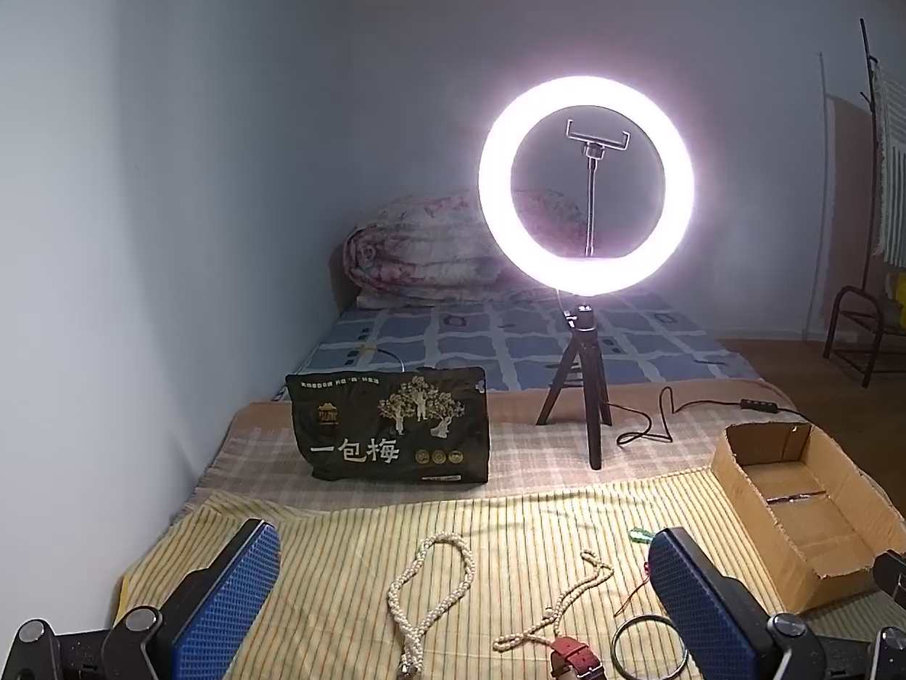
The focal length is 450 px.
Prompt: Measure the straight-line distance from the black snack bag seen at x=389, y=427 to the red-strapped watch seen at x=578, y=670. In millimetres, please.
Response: ~343 mm

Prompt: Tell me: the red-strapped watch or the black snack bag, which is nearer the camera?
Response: The red-strapped watch

